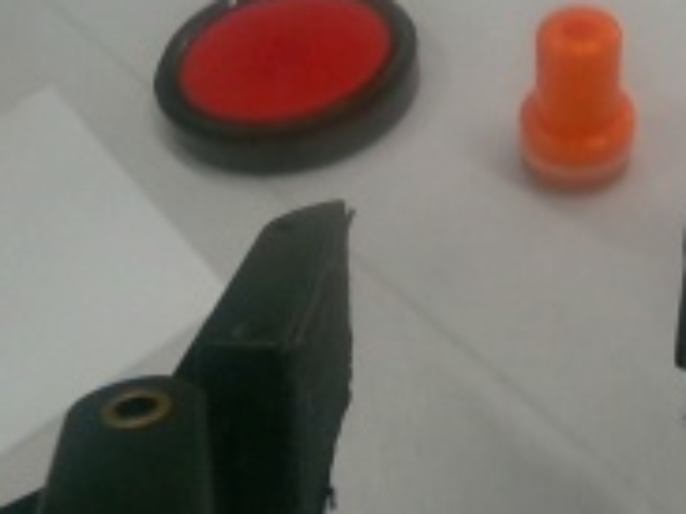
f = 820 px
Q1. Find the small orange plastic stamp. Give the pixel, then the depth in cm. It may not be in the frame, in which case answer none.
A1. (575, 95), 16.5 cm

